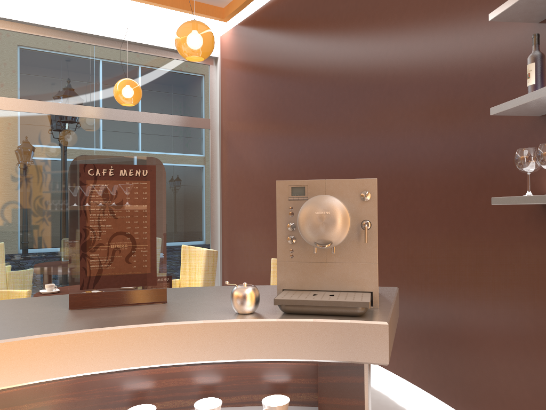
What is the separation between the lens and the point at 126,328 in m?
1.07

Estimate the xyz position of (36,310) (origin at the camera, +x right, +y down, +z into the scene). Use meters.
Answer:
(-0.63, 0.28, 1.25)

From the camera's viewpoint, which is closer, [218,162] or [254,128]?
[254,128]

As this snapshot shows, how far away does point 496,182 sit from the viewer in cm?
258

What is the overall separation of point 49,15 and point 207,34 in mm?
3039

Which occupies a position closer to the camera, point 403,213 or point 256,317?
point 256,317

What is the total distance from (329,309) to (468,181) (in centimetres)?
201

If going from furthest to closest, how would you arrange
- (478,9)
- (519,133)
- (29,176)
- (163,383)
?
(29,176) > (478,9) > (519,133) > (163,383)

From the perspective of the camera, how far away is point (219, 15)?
6139mm

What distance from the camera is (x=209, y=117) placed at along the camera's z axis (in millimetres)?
6617

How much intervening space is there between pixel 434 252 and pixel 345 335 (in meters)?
2.25

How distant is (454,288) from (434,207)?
1.79 ft

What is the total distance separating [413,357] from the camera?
3.39 meters

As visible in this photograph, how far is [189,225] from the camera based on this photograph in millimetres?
6438

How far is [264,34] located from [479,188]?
3.72 metres

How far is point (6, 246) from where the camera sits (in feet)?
17.3

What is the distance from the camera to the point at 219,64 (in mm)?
6618

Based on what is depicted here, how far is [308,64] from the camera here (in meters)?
4.81

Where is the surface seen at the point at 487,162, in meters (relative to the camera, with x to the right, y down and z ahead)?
(1.20, -0.24, 2.66)

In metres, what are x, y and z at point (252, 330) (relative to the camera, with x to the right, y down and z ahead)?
(-0.05, 0.30, 1.12)

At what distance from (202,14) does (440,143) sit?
408 cm

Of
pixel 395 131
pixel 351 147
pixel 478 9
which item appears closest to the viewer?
pixel 478 9

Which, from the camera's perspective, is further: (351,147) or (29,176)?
(29,176)
